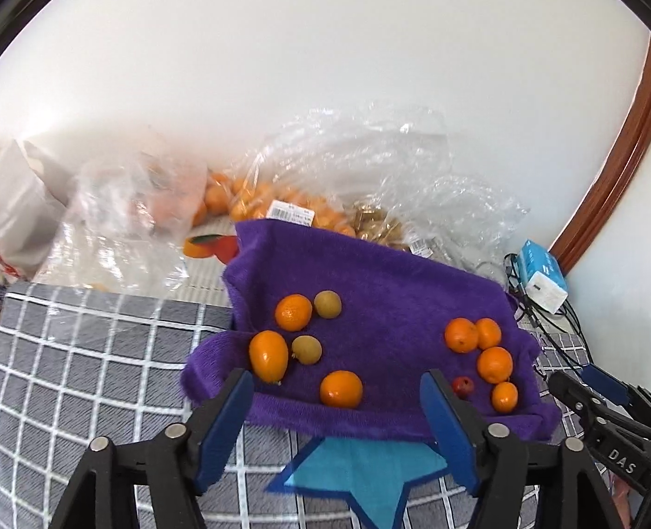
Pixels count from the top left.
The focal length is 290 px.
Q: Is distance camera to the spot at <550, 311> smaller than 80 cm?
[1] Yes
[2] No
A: 1
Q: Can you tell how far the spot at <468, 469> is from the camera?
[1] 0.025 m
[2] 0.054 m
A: 2
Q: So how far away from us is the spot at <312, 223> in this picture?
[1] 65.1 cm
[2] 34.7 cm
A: 2
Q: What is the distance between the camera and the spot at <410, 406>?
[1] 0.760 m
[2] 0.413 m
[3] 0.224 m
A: 3
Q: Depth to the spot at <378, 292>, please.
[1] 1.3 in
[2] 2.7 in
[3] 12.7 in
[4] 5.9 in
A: 3
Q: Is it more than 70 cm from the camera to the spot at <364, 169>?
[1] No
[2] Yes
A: 1
